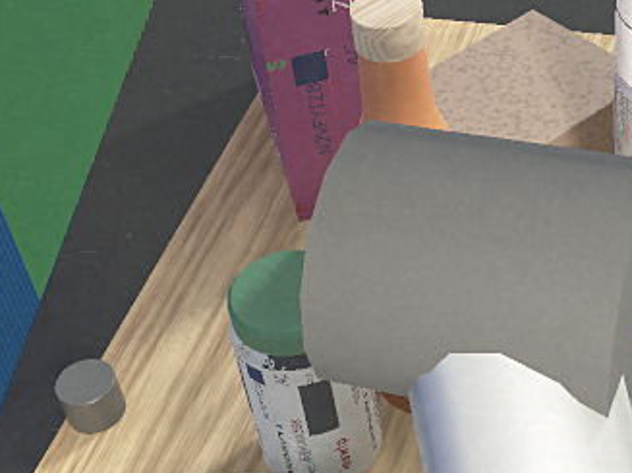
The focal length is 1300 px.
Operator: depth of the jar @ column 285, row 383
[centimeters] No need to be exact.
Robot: Approximately 59 cm.
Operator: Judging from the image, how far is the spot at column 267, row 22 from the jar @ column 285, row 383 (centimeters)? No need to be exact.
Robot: Approximately 21 cm.
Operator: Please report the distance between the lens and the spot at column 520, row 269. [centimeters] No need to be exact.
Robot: Approximately 27 cm.
